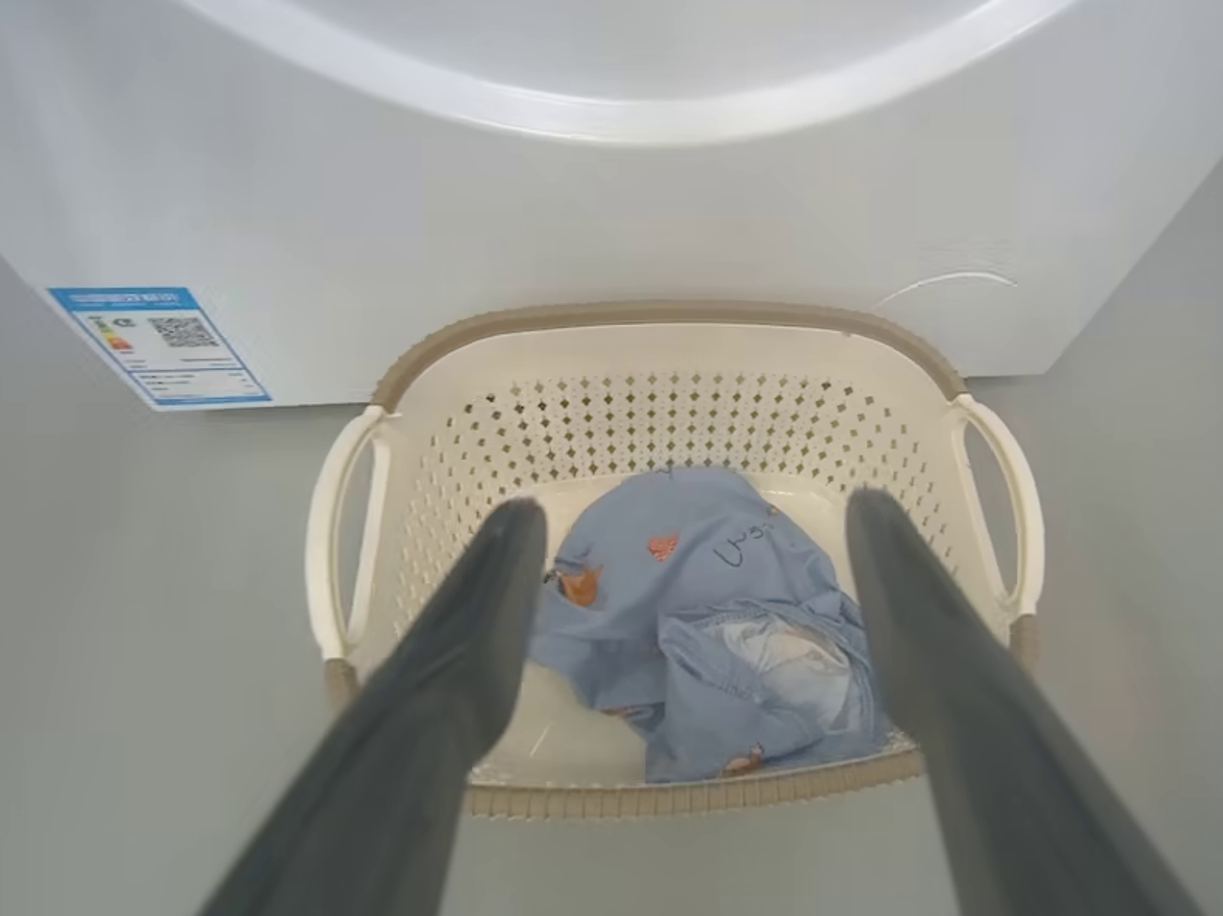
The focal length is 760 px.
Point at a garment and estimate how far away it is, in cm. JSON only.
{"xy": [695, 619], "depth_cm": 36.2}
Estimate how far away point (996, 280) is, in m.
0.420
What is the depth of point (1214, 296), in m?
0.611
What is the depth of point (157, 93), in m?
0.264
